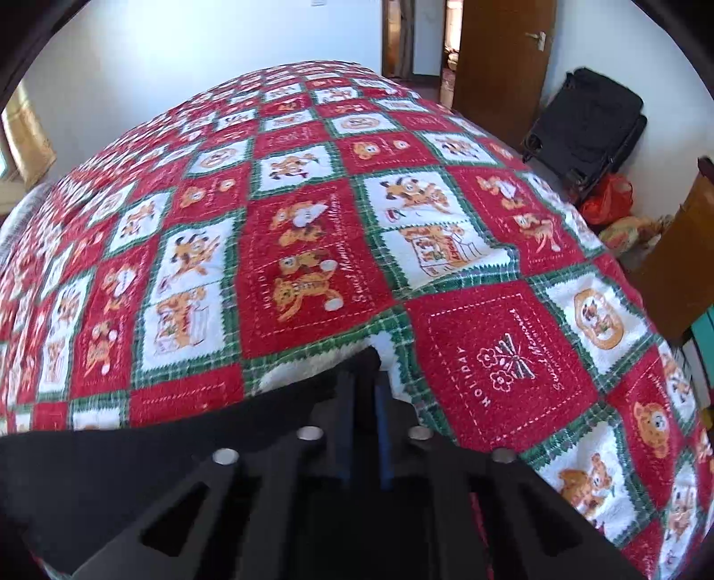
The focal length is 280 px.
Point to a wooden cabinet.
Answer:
[678, 268]

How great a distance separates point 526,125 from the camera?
1.37 meters

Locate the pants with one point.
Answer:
[134, 469]

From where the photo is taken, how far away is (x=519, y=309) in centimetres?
14.9

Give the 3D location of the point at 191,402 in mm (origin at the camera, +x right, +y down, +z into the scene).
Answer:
(-96, 54, 129)

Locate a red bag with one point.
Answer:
[607, 201]

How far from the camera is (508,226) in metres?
0.19

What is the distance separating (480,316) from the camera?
0.15m

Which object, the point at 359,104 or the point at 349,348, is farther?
the point at 359,104

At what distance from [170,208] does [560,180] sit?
71.92 inches

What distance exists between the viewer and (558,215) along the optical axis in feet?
0.67

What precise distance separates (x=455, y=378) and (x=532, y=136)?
75.33 inches

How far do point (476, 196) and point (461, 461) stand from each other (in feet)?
0.71

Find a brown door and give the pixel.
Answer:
[500,54]

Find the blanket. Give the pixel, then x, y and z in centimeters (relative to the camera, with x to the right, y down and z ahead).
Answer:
[313, 223], at (-3.4, -6.2, 19.6)

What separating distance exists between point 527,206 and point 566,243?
5.1 centimetres

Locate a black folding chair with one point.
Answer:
[585, 130]

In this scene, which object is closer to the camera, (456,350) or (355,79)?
(456,350)

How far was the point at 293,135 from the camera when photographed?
29.6 centimetres

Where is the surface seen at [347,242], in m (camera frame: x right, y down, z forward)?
(-0.008, -0.044, 0.183)

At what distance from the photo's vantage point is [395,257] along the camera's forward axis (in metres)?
0.17

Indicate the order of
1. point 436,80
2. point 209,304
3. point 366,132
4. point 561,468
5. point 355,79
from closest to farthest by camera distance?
point 561,468 → point 209,304 → point 366,132 → point 355,79 → point 436,80

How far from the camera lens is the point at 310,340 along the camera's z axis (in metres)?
0.15
